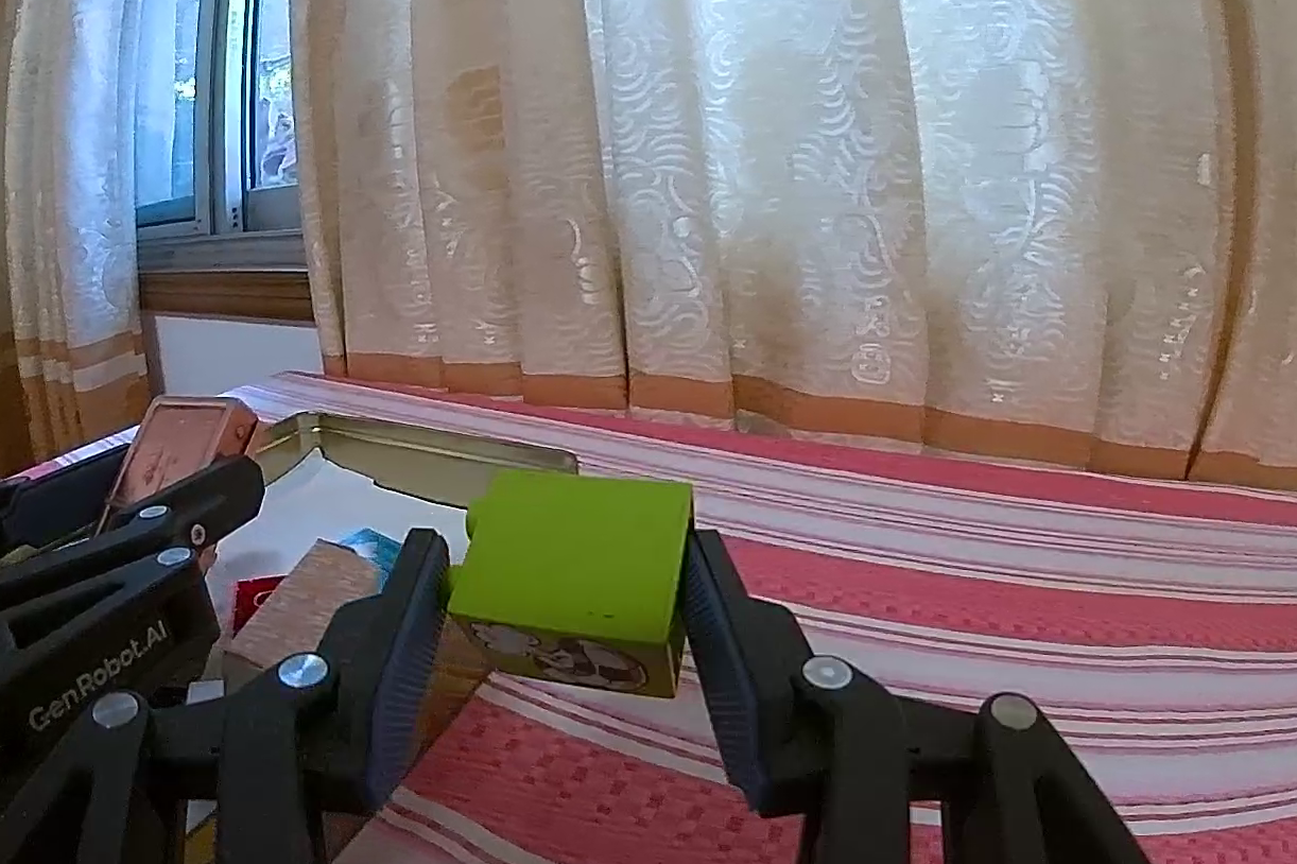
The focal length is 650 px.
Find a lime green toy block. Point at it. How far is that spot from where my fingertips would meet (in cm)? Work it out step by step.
Where the fingertips would meet: pixel (565, 559), depth: about 12.9 cm
Lime green toy block: pixel (566, 583), depth: about 10.2 cm
Forward = object depth - fingertip depth = 10.2 - 12.9 = -2.7 cm
Right of the fingertips: about 0.0 cm
Down from the fingertips: about -0.3 cm
Total distance = sqrt(forward^2 + right^2 + down^2) = sqrt((-2.7)^2 + 0.0^2 + (-0.3)^2) = 2.7 cm
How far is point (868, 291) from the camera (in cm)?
43.2
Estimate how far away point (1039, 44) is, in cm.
31.5
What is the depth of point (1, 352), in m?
0.828
